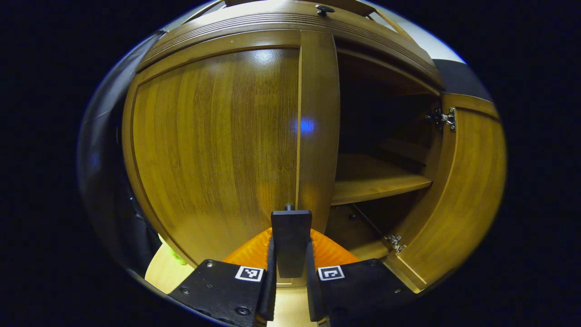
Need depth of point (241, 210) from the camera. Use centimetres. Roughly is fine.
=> 14 centimetres.
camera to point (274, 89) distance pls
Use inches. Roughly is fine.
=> 4 inches.
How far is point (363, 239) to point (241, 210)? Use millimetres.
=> 404 millimetres.
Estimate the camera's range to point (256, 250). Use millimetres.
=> 92 millimetres.
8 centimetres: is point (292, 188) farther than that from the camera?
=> Yes.
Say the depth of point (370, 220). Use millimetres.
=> 405 millimetres.
